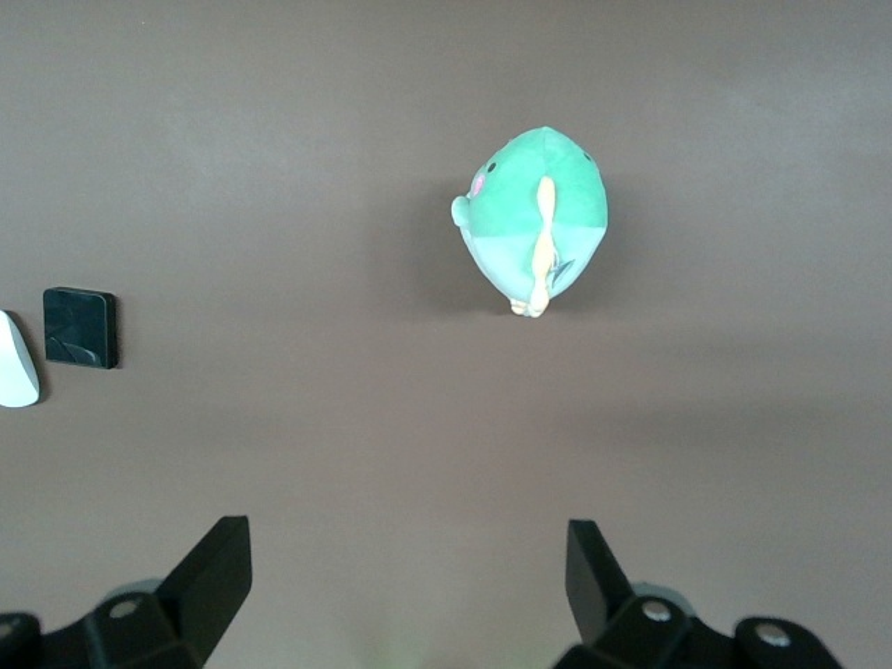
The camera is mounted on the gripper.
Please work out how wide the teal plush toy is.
11.4 cm
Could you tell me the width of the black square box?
7.8 cm
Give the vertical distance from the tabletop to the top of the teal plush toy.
18.6 cm
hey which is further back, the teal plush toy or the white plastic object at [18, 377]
the white plastic object
